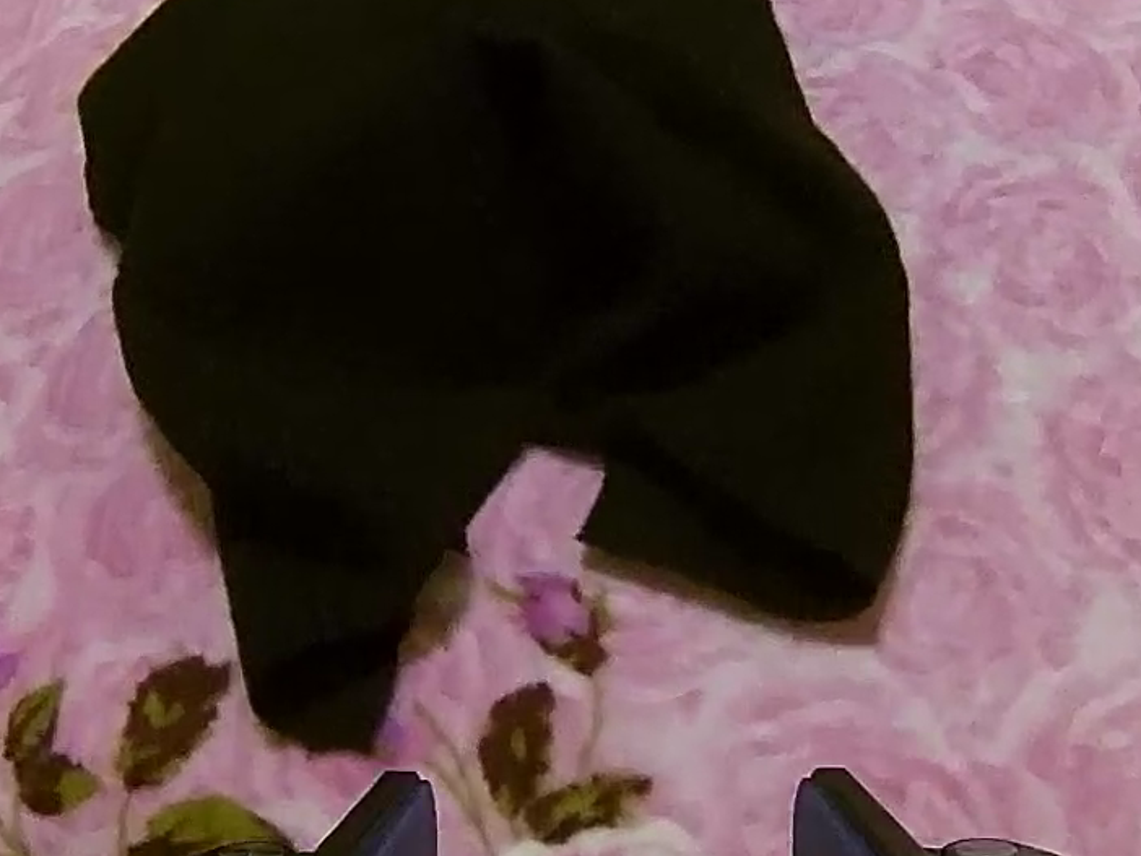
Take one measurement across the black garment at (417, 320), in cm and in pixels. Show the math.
Actual size ≈ 37.5 cm
Edges: (138, 396), (872, 197)
Apparent size = sqrt((872 - 138)^2 + (396 - 197)^2) = 760 px
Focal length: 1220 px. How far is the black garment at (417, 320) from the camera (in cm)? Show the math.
Depth = focal length * actual size / apparent size = 1220 * 37.5 / 760 = 60.2 cm
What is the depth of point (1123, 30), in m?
0.70
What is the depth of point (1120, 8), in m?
0.71
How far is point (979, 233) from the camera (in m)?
0.61
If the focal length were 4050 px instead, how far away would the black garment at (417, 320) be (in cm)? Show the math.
Depth = focal length * actual size / apparent size = 4050 * 37.5 / 760 = 199.8 cm
